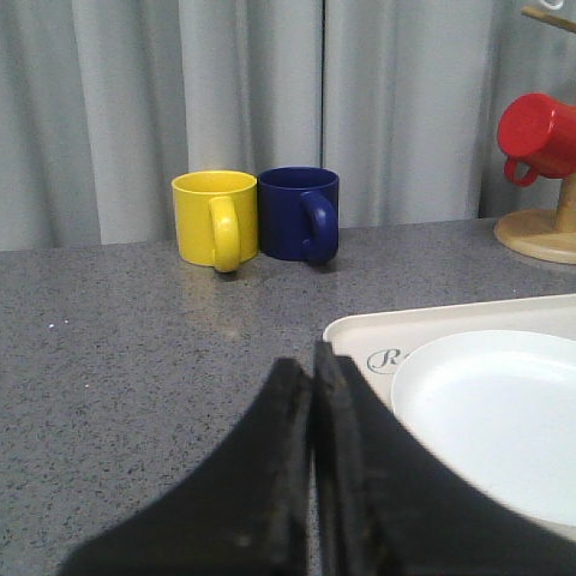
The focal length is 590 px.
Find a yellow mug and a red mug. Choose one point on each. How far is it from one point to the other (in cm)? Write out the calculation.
Yellow mug: pixel (215, 201), depth ≈ 57.9 cm
Red mug: pixel (547, 135), depth ≈ 55.3 cm
Gap across the image ≈ 32.0 cm
Depth gap = 57.9 - 55.3 = 2.6 cm
Distance = sqrt(gap across the image^2 + depth gap^2) = sqrt(32.0^2 + 2.6^2) = 32.1 cm
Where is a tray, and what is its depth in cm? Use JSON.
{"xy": [377, 341], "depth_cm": 47.5}
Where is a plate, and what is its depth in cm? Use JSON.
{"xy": [575, 437], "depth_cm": 36.7}
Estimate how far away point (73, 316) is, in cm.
51.9
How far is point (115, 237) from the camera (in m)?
0.675
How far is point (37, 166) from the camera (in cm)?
65.2
